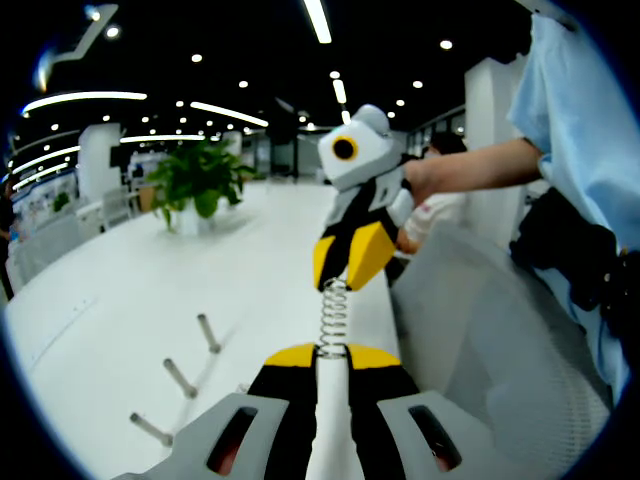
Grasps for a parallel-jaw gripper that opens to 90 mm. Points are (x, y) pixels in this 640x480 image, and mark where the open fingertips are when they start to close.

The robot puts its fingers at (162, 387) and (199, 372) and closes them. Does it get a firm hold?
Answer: Yes

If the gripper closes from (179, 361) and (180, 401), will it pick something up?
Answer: Yes

